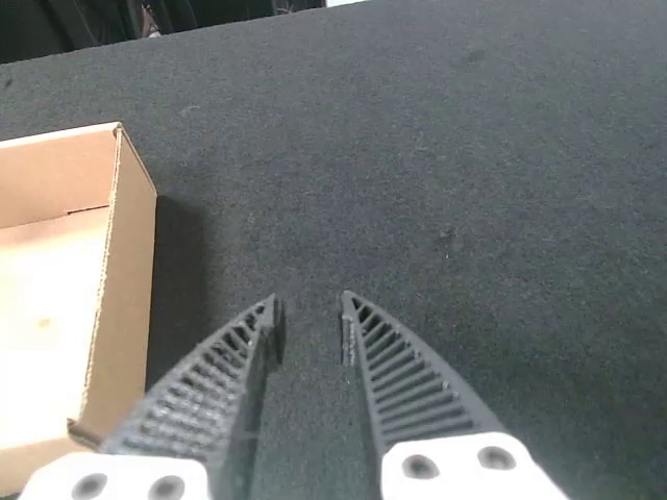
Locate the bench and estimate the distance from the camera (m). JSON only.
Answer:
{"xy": [469, 156], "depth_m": 0.274}

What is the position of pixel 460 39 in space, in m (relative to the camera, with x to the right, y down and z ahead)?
(0.095, -0.149, 0.343)

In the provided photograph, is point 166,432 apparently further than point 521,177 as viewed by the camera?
No

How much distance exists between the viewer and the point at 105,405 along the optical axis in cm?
16.9

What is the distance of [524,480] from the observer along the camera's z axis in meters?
0.076

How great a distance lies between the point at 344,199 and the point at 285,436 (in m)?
0.128

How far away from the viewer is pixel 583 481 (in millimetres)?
173

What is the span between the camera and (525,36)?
33.6cm

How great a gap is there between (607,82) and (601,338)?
181 millimetres

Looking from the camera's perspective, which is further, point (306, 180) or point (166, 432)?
point (306, 180)

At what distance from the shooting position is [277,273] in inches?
9.44

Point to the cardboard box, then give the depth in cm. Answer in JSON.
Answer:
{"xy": [109, 261], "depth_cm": 19.6}

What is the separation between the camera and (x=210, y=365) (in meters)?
0.106

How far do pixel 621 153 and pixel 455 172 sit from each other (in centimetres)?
9.1

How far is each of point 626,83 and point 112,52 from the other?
0.375 m

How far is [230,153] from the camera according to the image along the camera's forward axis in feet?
0.975

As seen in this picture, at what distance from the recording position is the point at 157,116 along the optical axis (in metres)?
0.328

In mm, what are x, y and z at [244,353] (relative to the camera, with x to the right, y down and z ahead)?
(-20, 26, 112)

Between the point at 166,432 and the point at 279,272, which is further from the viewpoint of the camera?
the point at 279,272
